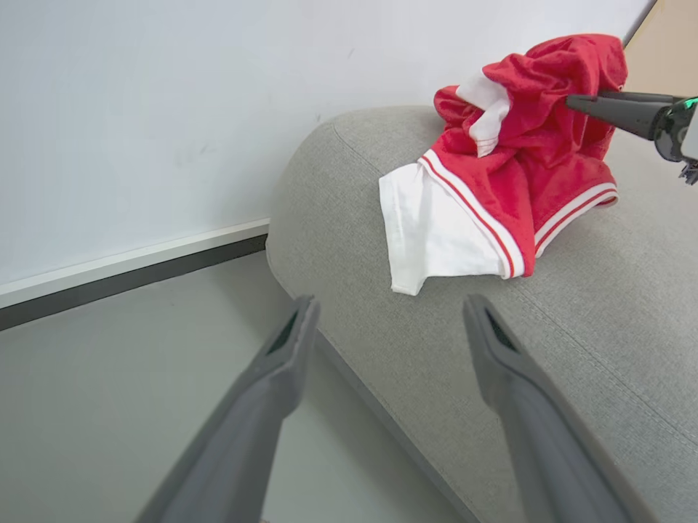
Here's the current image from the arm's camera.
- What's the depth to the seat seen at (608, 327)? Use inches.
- Around 10.7 inches
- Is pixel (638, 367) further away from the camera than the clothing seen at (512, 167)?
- No
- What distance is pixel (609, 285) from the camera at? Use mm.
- Around 297 millimetres
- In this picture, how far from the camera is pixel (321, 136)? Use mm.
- Around 417 millimetres
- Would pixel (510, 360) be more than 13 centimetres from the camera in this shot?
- No
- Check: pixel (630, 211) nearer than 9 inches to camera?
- No
